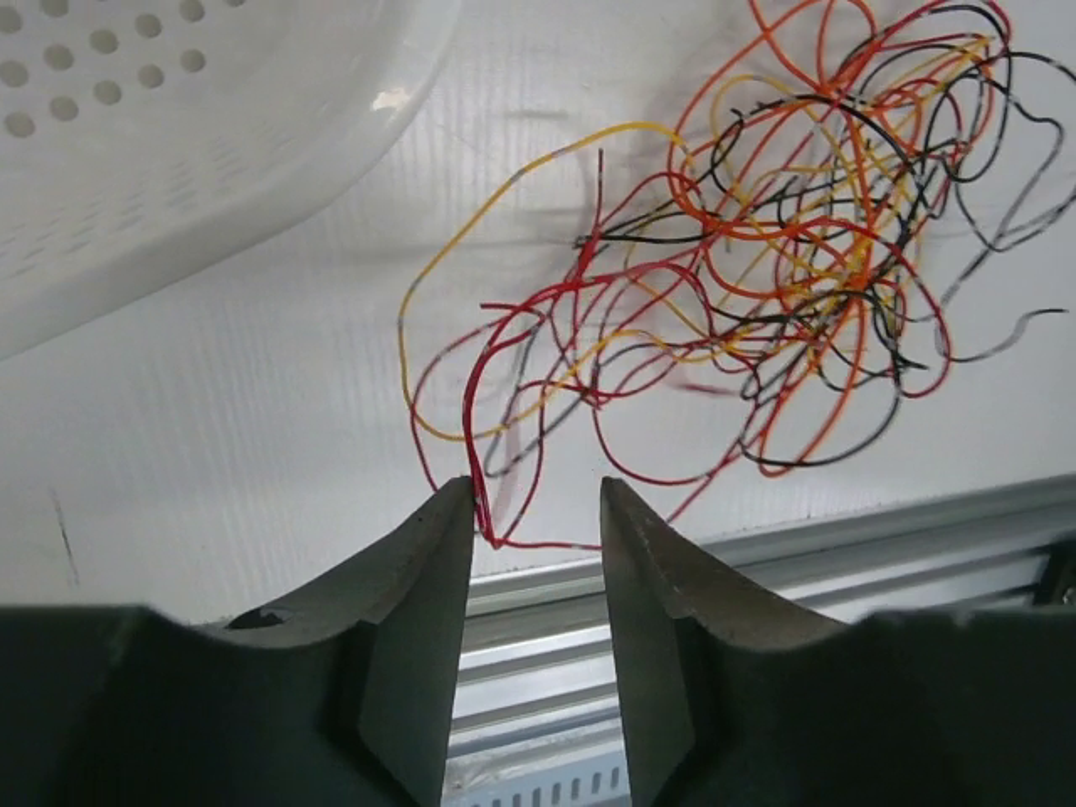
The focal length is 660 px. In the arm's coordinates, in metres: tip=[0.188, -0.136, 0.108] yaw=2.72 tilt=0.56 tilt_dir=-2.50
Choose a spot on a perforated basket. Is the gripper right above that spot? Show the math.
Perforated basket: pixel (174, 130)
Where the gripper would land: (458, 356)
Offset right in the image ≈ -0.078 m
Offset up in the image ≈ 0.076 m
Image right, in the arm's axes = (cos(yaw), sin(yaw)) = (cos(2.72), sin(2.72)) = (-0.912, 0.409)
Image up, in the arm's axes = (-sin(yaw), cos(yaw)) = (-0.409, -0.912)
Move = offset right × image right + offset up × image up = -0.078 × (-0.912, 0.409) + 0.076 × (-0.409, -0.912) = (0.040, -0.101) m
Target = tip + move = (0.188, -0.136) + (0.040, -0.101) = (0.228, -0.237) m
Length of the move = √(0.040² + (-0.101)²) = 0.109 m
Lined up (within 0.02 m)? 0.109 ≥ 0.02, so no
